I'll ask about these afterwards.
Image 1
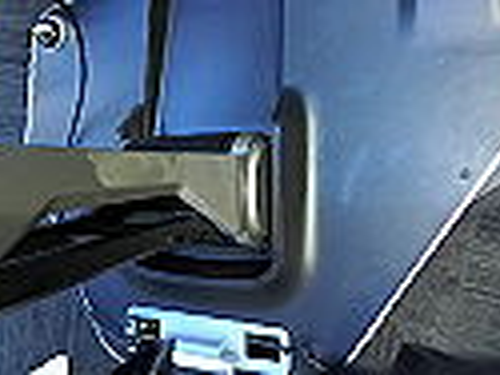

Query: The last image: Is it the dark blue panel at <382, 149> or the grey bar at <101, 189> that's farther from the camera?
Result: The dark blue panel
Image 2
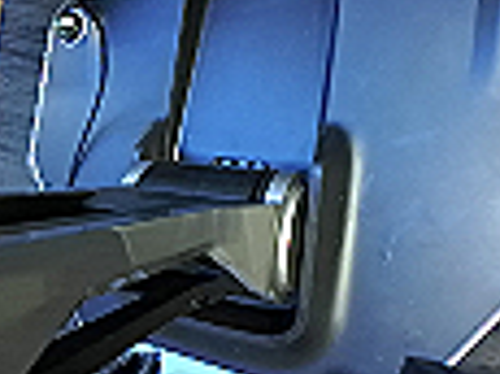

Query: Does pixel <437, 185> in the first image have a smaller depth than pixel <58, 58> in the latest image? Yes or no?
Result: Yes
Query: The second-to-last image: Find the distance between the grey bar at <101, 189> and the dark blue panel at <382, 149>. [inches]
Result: 12.0 inches
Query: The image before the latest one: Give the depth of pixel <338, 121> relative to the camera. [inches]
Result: 16.0 inches
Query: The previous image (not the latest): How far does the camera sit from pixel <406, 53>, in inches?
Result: 15.3 inches
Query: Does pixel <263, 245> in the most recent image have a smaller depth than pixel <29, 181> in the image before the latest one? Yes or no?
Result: No
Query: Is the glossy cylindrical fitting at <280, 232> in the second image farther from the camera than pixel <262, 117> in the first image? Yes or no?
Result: No
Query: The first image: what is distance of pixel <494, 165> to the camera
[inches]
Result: 14.1 inches
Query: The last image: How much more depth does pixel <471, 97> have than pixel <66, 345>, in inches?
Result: 8.1 inches
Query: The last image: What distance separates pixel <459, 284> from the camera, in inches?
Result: 14.5 inches
